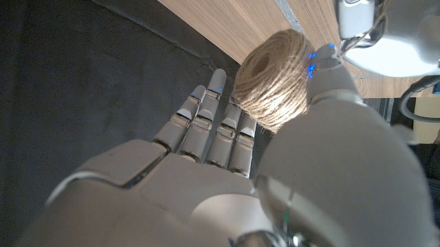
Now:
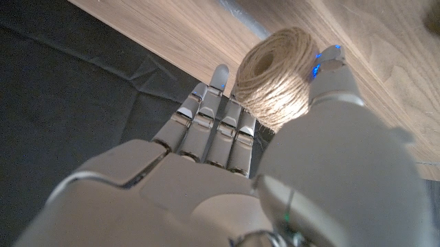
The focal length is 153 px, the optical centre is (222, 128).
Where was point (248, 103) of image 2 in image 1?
moved
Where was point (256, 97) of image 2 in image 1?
moved
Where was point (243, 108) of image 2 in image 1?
moved
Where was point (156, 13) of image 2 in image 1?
out of view
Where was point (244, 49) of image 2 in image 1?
out of view
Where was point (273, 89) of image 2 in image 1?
moved
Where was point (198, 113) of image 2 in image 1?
moved
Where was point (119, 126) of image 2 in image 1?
[10, 27]
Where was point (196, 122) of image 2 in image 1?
moved
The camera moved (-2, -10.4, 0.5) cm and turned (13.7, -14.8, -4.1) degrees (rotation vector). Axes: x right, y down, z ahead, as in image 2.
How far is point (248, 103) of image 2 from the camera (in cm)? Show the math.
Match in image 1: it moved, so can't triangulate
Depth by eye ≈ 11.8 cm
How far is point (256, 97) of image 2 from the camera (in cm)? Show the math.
Match in image 1: it moved, so can't triangulate
Depth by eye ≈ 10.9 cm
